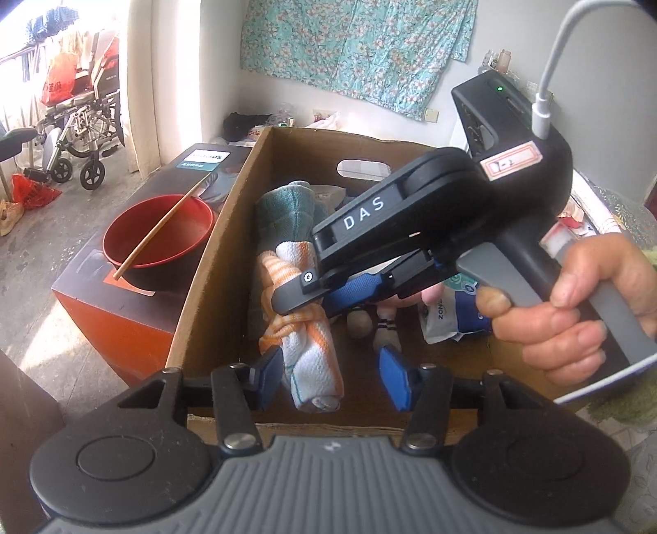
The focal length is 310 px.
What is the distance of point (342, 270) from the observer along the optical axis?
0.496 ft

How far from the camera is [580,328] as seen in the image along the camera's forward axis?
0.106m

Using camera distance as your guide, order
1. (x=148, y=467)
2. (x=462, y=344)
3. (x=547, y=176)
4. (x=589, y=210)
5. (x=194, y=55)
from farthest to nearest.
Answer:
1. (x=194, y=55)
2. (x=589, y=210)
3. (x=462, y=344)
4. (x=547, y=176)
5. (x=148, y=467)

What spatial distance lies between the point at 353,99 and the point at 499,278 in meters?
2.007

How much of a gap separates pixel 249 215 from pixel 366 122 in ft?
6.186

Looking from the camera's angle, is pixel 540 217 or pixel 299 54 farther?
pixel 299 54

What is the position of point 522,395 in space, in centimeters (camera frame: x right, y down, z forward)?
(5.4, 3.2, 7.0)

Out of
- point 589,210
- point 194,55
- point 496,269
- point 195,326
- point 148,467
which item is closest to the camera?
point 148,467

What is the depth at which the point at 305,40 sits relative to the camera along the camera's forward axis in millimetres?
1472

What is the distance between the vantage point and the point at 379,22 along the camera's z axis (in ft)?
4.444

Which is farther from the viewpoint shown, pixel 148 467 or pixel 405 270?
pixel 405 270

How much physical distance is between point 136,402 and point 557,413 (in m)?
0.113

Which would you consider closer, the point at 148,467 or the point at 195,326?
the point at 148,467

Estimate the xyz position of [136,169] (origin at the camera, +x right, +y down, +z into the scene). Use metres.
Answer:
(-1.145, -0.656, 1.449)

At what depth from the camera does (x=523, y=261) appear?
0.124 meters

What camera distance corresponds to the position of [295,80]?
1681 millimetres

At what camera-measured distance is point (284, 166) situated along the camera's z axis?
43.8cm

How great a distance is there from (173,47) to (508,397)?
1.812 meters

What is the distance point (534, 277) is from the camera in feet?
0.394

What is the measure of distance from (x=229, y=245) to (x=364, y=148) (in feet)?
0.936

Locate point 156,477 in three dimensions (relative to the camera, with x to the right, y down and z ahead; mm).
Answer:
(-34, 38, 43)

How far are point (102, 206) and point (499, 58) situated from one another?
7.722 feet

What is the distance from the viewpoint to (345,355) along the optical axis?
265mm
